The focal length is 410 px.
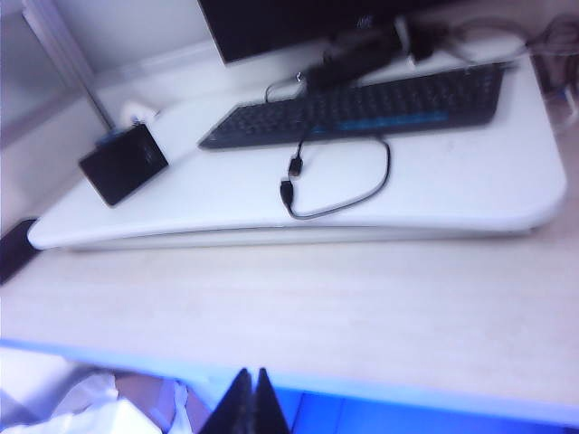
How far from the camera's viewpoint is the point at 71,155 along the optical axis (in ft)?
3.219

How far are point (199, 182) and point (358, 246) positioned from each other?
261 mm

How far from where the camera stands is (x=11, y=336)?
0.543m

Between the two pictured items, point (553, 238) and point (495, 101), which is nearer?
point (553, 238)

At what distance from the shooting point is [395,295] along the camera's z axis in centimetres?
39.6

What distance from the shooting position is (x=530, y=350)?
1.027 feet

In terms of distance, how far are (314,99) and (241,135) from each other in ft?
0.417

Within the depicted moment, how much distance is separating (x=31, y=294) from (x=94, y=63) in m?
0.622

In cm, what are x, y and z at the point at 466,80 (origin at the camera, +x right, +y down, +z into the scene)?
(21.7, -17.0, 52.2)

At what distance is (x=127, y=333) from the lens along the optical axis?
477 millimetres

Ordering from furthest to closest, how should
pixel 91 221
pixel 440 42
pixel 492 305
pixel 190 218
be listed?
1. pixel 440 42
2. pixel 91 221
3. pixel 190 218
4. pixel 492 305

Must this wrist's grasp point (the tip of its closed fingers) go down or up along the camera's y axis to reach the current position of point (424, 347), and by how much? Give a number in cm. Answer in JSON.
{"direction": "down", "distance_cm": 7.2}

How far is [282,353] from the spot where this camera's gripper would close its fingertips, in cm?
30.4

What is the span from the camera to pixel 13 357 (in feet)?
2.703

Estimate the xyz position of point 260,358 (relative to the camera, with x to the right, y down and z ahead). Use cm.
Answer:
(-3.3, 13.5, 38.8)

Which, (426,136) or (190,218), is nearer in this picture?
(426,136)

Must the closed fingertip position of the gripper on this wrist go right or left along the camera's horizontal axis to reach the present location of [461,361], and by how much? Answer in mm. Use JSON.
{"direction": "right", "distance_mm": 140}

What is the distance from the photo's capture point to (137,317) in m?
0.491

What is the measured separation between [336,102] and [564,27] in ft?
1.189

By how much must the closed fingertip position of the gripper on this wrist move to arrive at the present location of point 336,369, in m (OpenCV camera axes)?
(0.044, 0.095, 0.258)

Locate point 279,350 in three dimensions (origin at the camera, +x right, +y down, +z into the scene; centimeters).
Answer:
(-1.5, 12.7, 38.9)

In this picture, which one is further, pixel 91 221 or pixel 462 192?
pixel 91 221

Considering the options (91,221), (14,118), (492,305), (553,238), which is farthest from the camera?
(14,118)

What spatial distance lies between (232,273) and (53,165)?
0.673m

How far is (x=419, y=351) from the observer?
1.123ft

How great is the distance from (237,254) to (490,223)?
299 millimetres

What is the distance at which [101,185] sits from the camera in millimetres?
605
